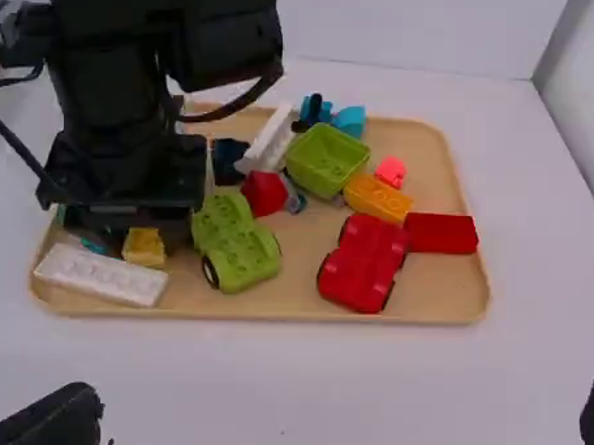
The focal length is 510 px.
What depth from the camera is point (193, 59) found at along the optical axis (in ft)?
0.95

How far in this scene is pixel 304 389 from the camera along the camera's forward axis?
37.8 cm

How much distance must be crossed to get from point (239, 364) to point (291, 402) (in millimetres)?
49

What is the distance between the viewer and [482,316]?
16.61 inches

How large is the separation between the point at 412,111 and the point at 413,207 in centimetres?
17.4

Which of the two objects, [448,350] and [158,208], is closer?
[158,208]

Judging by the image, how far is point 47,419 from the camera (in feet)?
0.27

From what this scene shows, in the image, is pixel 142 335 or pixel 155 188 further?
pixel 142 335

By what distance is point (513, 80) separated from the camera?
70.3cm

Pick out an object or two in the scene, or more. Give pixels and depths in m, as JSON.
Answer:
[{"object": "long white block", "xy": [102, 276], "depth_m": 0.413}]

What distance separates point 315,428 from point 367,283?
118 mm

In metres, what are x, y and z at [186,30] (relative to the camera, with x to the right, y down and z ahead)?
(-0.059, -0.103, 0.280)

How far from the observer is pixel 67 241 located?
0.45m

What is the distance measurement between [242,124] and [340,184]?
16.3 cm

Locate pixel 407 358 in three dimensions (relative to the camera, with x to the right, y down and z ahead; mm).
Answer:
(88, 108, 401)

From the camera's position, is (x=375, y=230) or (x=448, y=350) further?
(x=375, y=230)

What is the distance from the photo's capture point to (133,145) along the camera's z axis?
31.7cm

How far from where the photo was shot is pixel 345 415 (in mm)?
367
